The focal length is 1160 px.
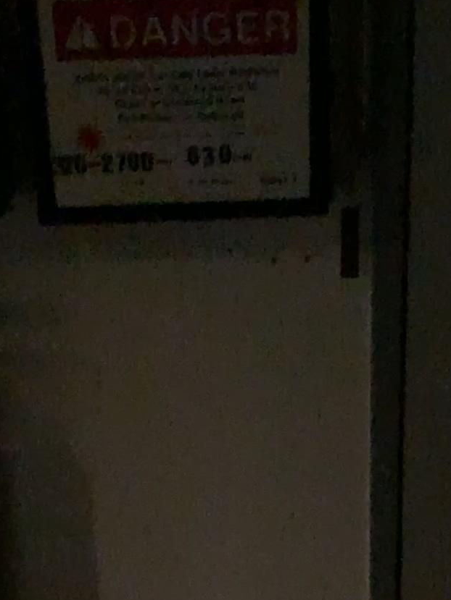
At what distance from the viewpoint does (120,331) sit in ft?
4.39

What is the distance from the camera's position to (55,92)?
1.19 meters

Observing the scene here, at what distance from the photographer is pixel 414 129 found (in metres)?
1.26

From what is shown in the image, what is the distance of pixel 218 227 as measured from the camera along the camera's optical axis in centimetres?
130

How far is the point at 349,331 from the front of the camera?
4.37 ft

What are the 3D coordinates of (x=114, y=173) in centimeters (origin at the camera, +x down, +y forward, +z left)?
(-13, 121, 11)

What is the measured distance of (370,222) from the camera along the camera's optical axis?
1274 mm

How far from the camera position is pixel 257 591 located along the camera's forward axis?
4.72 ft

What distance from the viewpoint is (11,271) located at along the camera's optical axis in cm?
132

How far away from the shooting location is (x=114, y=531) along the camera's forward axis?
1.42m

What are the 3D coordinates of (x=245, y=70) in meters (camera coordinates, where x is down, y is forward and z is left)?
(-0.23, 1.18, -0.02)
